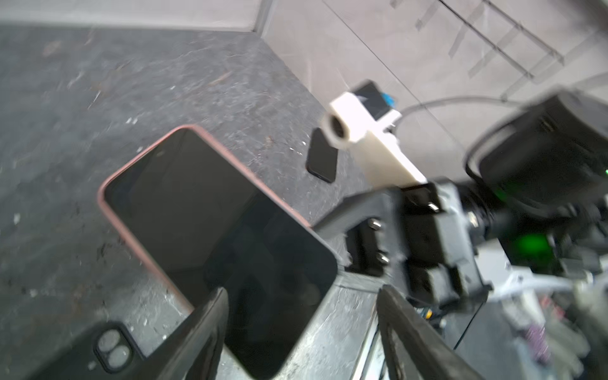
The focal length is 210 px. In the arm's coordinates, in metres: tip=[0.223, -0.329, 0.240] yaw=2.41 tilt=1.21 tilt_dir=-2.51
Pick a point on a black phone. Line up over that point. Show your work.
Black phone: at (193, 211)
Spot straight below the gripper: (279, 312)
Error right in the image ≈ -0.057 m
Error up in the image ≈ 0.050 m
Image right, in the arm's axes = (cos(yaw), sin(yaw)) = (cos(2.41), sin(2.41)) = (-0.744, 0.668)
Image up, in the arm's axes = (-sin(yaw), cos(yaw)) = (-0.668, -0.744)
Move = error right * image right + error up * image up = -0.057 * (-0.744, 0.668) + 0.050 * (-0.668, -0.744) = (0.009, -0.075) m
New position = tip + move = (0.223, -0.329) + (0.009, -0.075) = (0.232, -0.404) m
Distance to move = sqrt(0.009^2 + (-0.075)^2) = 0.076 m
Lined up to begin with (within 0.02 m)? 0.076 >= 0.02, so no
